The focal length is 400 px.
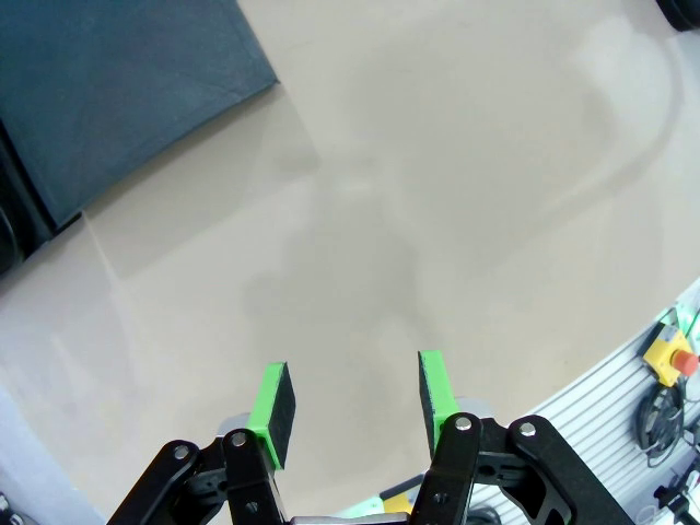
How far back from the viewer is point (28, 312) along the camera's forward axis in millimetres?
329

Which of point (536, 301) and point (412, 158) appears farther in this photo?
point (536, 301)

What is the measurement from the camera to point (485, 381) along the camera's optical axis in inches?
14.69

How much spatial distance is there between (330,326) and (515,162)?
229 millimetres

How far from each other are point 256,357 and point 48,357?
0.804ft

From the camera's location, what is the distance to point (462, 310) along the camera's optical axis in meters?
0.359

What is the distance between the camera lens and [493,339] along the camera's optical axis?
36.6cm

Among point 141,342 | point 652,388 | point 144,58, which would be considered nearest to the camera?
point 144,58

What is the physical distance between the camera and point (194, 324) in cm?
34.4

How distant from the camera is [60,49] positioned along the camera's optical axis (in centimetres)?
21.3

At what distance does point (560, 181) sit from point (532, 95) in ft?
0.288

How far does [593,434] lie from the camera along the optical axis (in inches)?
22.08

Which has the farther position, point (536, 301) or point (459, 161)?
point (536, 301)

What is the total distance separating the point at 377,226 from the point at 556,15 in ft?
0.985

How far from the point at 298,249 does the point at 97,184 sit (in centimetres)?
17.7

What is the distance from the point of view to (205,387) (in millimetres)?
355

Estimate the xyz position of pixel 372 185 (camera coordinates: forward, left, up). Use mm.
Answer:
(335, -19, 71)

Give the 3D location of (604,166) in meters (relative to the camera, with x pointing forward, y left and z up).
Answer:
(0.346, -0.265, 0.106)

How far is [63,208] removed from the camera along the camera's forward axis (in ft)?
0.848

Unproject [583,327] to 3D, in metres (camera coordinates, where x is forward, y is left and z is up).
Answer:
(0.373, -0.250, -0.063)

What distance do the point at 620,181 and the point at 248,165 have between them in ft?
1.239

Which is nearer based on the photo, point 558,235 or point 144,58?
point 144,58

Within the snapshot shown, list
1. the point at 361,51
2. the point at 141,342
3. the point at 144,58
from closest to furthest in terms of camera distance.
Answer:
1. the point at 144,58
2. the point at 361,51
3. the point at 141,342
